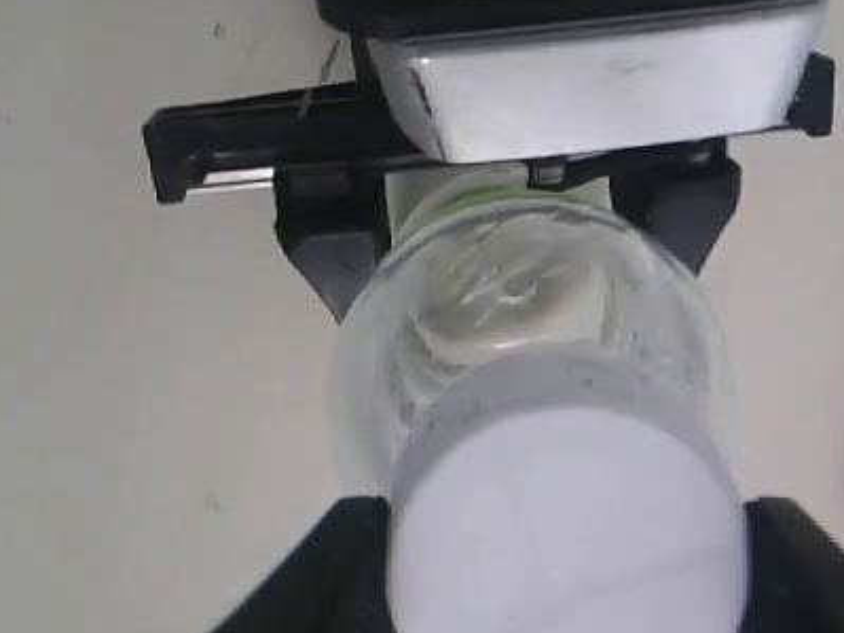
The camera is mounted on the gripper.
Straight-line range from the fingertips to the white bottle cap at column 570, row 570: 0.022 m.
